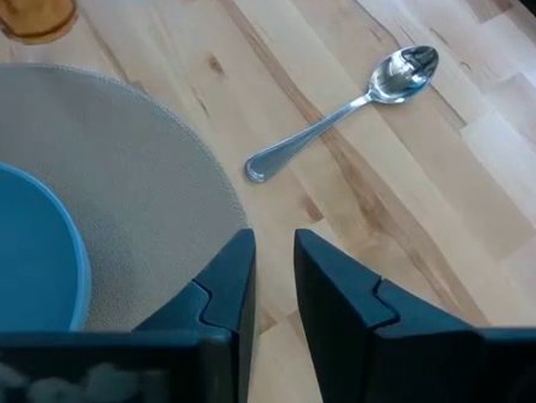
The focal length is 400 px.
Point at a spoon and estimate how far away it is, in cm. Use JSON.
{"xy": [405, 71], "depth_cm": 31.2}
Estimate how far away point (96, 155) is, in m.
0.304
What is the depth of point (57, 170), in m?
0.300
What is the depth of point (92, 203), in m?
0.293
